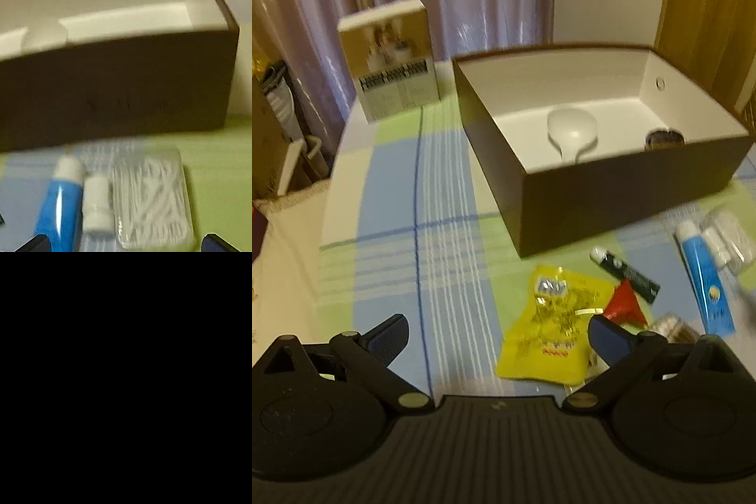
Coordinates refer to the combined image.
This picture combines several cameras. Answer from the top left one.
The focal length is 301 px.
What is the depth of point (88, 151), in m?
0.30
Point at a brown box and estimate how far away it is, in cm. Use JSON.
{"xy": [83, 102], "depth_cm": 24.7}
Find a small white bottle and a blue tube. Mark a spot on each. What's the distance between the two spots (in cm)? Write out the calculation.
Small white bottle: at (97, 204), depth ≈ 23.9 cm
Blue tube: at (59, 210), depth ≈ 24.2 cm
Offset across the image ≈ 3.2 cm
Depth offset = 24.2 - 23.9 = 0.3 cm
Straight-line distance = √(offset across the image² + depth offset²) = √(3.2² + 0.3²) = 3.2 cm
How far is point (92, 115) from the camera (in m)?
0.26
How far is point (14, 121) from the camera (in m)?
0.27
